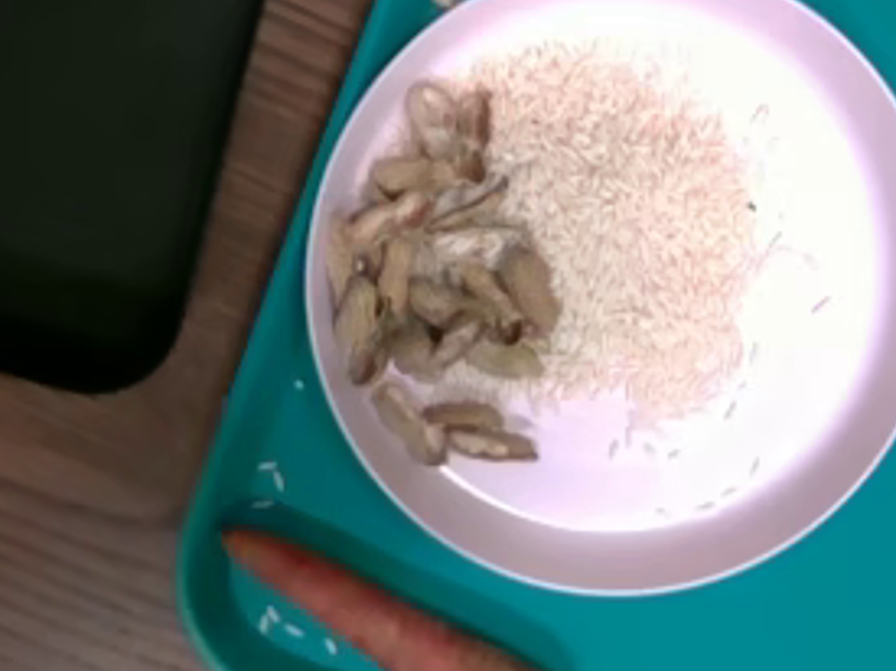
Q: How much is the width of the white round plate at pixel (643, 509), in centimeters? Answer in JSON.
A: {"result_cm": 18.8}
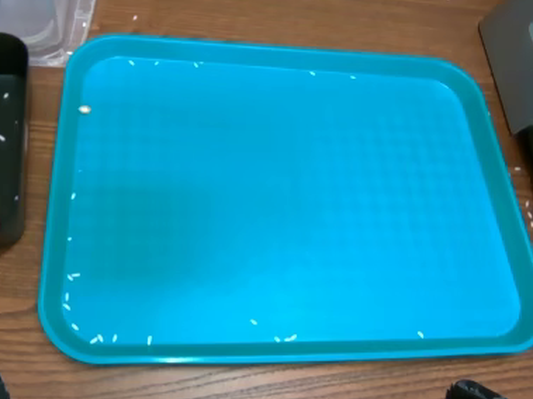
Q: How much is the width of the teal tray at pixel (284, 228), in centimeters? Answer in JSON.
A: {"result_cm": 41.2}
